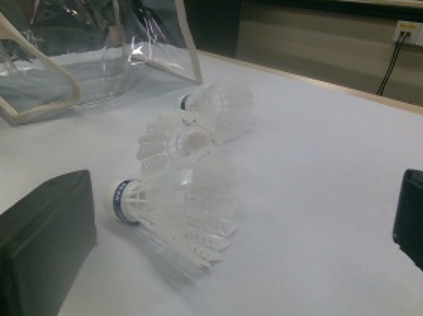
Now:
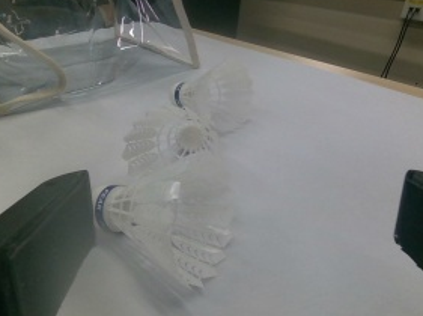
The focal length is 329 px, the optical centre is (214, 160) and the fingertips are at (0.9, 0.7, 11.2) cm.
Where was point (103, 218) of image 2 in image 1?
[120, 208]
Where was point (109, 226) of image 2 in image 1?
[126, 216]
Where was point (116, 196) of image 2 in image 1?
[133, 188]
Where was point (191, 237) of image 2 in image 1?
[199, 226]
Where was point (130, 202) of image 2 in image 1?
[145, 193]
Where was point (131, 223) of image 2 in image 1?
[147, 209]
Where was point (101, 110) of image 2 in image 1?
[112, 120]
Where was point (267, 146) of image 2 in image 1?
[267, 152]
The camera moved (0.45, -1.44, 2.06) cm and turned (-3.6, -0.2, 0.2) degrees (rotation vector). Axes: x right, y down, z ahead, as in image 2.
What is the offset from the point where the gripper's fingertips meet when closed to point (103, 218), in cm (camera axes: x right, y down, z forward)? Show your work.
Match in image 1: (120, 208)
Lens distortion: small
Corrected for the turn = (120, 208) rotated by (3.6, 0.2, -0.2) degrees = (122, 187)
Disparity in y = 187 - 218 = -31 px
Pixels from centre = 187 - 160 = 27 px
Depth = (focal length * move down - pixels from centre * move ahead) / disparity = (329 * (-1.44) - 27 * 2.06) / (-31) = (-473.76 - 55.62) / (-31) = -529.38 / (-31) = 17.1 cm
Right of the camera = (x - centre x) * depth / focal length = (103 - 214) * 17.1 / 329 = -5.8 cm
Down from the camera = (y - centre y) * depth / focal length = (218 - 160) * 17.1 / 329 = 3.0 cm
From the fingertips = (right, down, depth) - fingertips = (-5.8, 3.0, 17.1) - (0.9, 0.7, 11.2) = (-6.7, 2.3, 5.9) cm
Between the fingers? no
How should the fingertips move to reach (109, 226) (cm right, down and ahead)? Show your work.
Match in image 1: (126, 216)
Lens distortion: small
Corrected for the turn = (126, 216) rotated by (3.6, 0.2, -0.2) degrees = (128, 195)
Disparity in y = 195 - 226 = -31 px
Pixels from centre = 195 - 160 = 35 px
Depth = (focal length * move down - pixels from centre * move ahead) / disparity = (329 * (-1.44) - 35 * 2.06) / (-31) = (-473.76 - 72.1) / (-31) = -545.86 / (-31) = 17.6 cm
Right of the camera = (x - centre x) * depth / focal length = (109 - 214) * 17.6 / 329 = -5.6 cm
Down from the camera = (y - centre y) * depth / focal length = (226 - 160) * 17.6 / 329 = 3.5 cm
From the fingertips = (right, down, depth) - fingertips = (-5.6, 3.5, 17.6) - (0.9, 0.7, 11.2) = (-6.5, 2.8, 6.4) cm
Between the fingers? no
